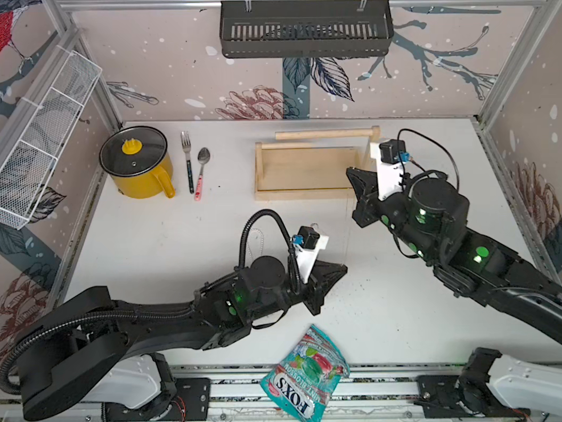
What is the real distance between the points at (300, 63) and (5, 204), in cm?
78.6
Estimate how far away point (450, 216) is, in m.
0.488
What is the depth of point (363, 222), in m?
0.621
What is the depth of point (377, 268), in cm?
93.3
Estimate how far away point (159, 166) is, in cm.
97.4
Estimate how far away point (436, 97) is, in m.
1.218
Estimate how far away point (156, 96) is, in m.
1.205
